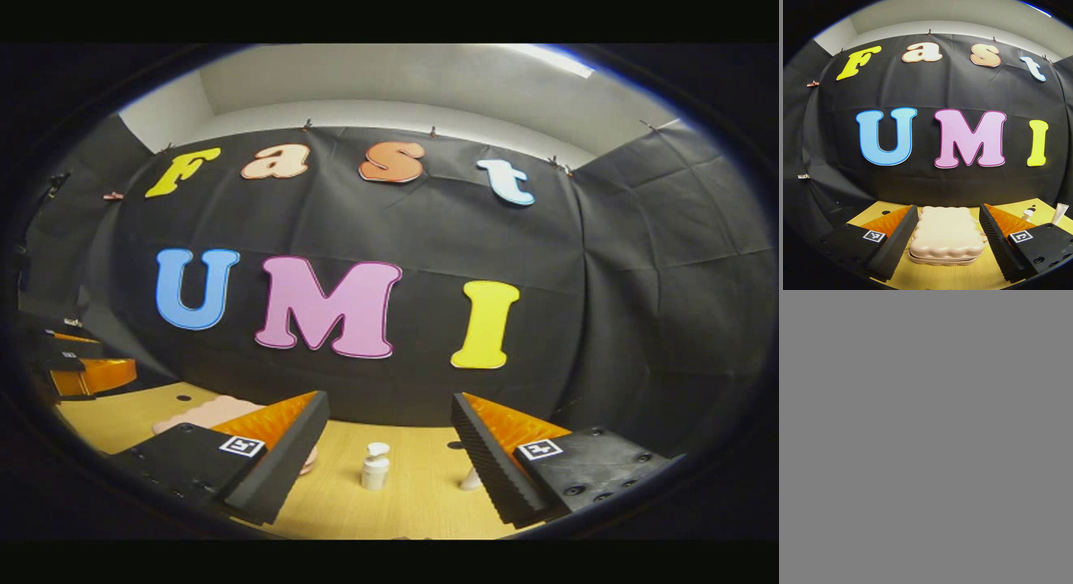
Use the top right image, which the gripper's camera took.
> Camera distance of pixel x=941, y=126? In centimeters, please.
59 centimeters
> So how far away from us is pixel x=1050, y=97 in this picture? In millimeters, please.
541 millimeters
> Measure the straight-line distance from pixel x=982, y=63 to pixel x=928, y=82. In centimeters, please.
36 centimeters
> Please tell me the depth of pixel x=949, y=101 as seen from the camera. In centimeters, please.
59 centimeters
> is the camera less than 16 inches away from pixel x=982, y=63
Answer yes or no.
no
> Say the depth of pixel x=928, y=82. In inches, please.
24 inches
